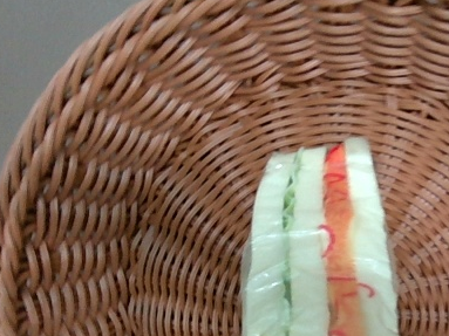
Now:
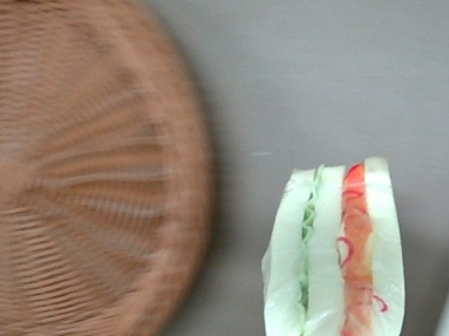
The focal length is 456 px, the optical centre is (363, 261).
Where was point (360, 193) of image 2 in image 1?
moved
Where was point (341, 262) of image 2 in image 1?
moved
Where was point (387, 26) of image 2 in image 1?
out of view
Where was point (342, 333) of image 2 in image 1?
moved
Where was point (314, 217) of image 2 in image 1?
moved
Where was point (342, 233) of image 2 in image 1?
moved
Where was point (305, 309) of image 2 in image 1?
moved
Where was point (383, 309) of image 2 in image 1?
moved
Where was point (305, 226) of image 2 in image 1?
moved
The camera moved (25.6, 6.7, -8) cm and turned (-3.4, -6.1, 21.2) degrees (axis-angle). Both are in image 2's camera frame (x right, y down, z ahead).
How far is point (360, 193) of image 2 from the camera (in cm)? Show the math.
Match in image 1: it moved, so can't triangulate
Estimated depth ≈ 16.1 cm
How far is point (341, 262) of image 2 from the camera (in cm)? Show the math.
Match in image 1: it moved, so can't triangulate
Estimated depth ≈ 14.5 cm
